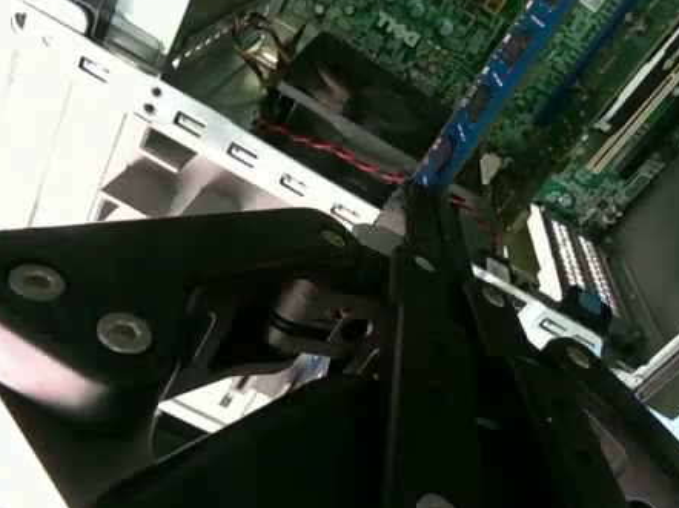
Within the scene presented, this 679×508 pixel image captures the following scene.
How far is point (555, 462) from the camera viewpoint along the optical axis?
0.078m

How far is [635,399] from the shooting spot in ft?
0.362

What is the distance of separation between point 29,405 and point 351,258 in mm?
57

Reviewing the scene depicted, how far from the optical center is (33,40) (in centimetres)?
22.2

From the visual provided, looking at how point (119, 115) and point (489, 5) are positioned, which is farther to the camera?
point (119, 115)

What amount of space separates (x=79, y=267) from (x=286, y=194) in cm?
15.5

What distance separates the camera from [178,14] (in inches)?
8.74

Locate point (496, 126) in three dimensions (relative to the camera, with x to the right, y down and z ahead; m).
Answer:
(0.096, -0.077, 0.366)

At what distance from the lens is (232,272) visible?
0.307 ft

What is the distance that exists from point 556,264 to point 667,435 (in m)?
0.230

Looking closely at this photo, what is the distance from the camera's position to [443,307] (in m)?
0.110

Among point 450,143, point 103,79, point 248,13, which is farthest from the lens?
point 248,13

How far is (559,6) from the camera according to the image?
161 mm

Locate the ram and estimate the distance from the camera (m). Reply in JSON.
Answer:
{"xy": [518, 40], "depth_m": 0.164}

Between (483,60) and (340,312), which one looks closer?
(340,312)

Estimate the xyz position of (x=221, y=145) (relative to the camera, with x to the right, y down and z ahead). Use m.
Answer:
(-0.043, -0.040, 0.229)

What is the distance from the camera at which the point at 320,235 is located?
111 mm

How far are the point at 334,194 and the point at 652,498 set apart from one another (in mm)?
158
